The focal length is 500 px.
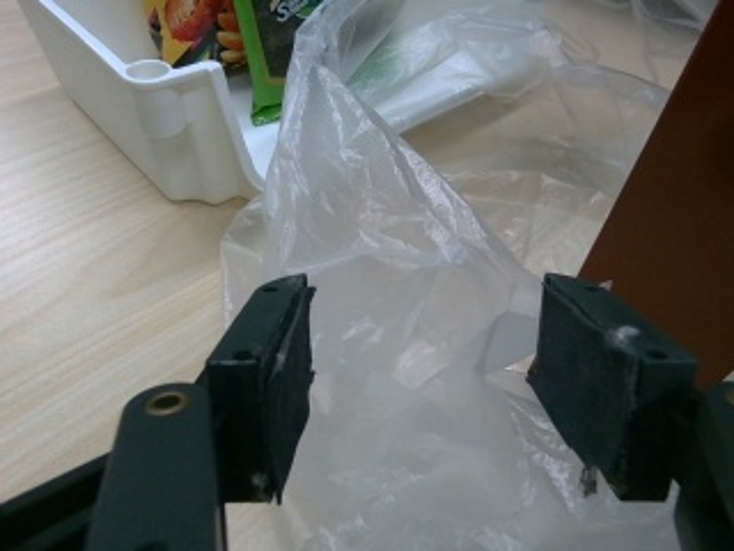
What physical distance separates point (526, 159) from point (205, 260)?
0.645 feet

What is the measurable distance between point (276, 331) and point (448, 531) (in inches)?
4.39

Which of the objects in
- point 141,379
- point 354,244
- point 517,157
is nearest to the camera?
point 354,244

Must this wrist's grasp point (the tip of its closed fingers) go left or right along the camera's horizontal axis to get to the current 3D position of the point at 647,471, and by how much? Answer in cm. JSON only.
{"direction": "right", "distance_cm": 2.8}

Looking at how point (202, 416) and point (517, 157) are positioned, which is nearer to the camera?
point (202, 416)

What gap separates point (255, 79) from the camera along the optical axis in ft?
0.975

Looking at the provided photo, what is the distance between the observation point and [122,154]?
28.7cm

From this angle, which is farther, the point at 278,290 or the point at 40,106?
the point at 40,106

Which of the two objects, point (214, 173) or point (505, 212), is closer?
point (214, 173)

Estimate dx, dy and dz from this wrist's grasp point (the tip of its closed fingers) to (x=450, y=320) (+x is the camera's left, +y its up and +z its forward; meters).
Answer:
(-0.007, -0.004, 0.011)

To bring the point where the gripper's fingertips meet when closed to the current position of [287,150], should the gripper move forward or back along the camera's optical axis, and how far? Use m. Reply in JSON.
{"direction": "forward", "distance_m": 0.020}

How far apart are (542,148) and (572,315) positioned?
0.253 metres

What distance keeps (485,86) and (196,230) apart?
7.53 inches

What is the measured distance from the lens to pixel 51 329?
0.687 feet

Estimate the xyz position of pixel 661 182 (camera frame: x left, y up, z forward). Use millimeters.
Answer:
(-75, 24, 123)

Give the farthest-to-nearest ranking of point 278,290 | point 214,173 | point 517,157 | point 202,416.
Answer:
point 517,157, point 214,173, point 278,290, point 202,416

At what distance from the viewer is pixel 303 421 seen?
93 mm

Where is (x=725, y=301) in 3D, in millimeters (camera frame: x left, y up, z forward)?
(-95, -7, 127)

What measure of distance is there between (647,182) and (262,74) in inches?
9.43

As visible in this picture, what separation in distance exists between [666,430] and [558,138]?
26.9 centimetres

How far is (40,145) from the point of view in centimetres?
29.0

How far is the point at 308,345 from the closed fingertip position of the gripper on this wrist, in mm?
31

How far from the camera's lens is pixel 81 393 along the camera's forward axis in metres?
0.191

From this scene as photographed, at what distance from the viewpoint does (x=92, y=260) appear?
0.235 m

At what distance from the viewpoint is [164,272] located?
23.3 cm

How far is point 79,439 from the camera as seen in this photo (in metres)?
0.180

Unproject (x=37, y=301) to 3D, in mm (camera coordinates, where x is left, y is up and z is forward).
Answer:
(141, -11, 218)
